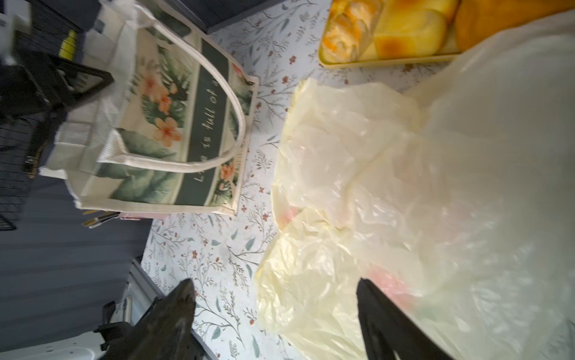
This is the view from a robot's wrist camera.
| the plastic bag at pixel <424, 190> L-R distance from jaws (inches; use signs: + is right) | 4.8 |
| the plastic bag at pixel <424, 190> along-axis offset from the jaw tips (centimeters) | 7.7 |
